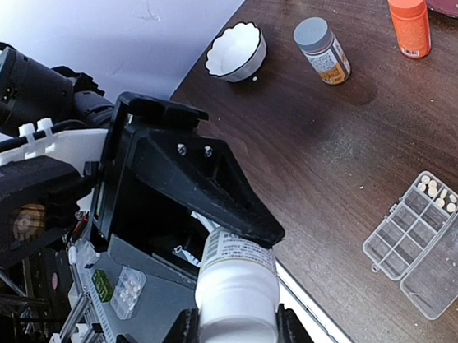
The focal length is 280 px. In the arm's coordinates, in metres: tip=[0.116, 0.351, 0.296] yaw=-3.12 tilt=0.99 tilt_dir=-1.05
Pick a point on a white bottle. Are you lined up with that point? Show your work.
White bottle: at (238, 295)
Where the gripper would land if lowered straight down: (238, 321)
Error right in the image ≈ 0.006 m
Error up in the image ≈ 0.011 m
Image right, in the arm's axes = (cos(yaw), sin(yaw)) = (cos(-3.12), sin(-3.12)) = (-1.000, -0.022)
Image up, in the arm's axes = (-sin(yaw), cos(yaw)) = (0.022, -1.000)
Move = error right × image right + error up × image up = 0.006 × (-1.000, -0.022) + 0.011 × (0.022, -1.000) = (-0.006, -0.011) m
Target = tip + move = (0.116, 0.351) + (-0.006, -0.011) = (0.110, 0.340) m
Distance to move = √((-0.006)² + (-0.011)²) = 0.013 m
Lined up (within 0.02 m)? 0.013 < 0.02, so yes
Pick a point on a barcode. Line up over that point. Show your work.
Barcode: at (409, 53)
Where the gripper would land if lowered straight down: (238, 321)
Error right in the image ≈ 0.133 m
Error up in the image ≈ 0.305 m
Image right, in the arm's axes = (cos(yaw), sin(yaw)) = (cos(-3.12), sin(-3.12)) = (-1.000, -0.022)
Image up, in the arm's axes = (-sin(yaw), cos(yaw)) = (0.022, -1.000)
Move = error right × image right + error up × image up = 0.133 × (-1.000, -0.022) + 0.305 × (0.022, -1.000) = (-0.126, -0.308) m
Target = tip + move = (0.116, 0.351) + (-0.126, -0.308) = (-0.010, 0.043) m
Distance to move = √((-0.126)² + (-0.308)²) = 0.333 m
Already lined up (within 0.02 m)? 0.333 ≥ 0.02, so no
